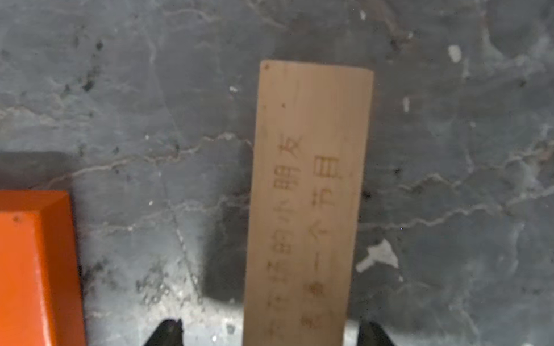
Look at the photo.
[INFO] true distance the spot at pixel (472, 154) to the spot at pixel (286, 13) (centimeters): 5.7
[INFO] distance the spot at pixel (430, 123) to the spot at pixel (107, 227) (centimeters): 9.1
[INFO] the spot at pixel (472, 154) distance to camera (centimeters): 9.6
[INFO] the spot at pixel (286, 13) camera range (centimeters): 9.0
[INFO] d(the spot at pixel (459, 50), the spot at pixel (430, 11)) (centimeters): 1.1
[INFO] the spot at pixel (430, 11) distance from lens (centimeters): 8.7
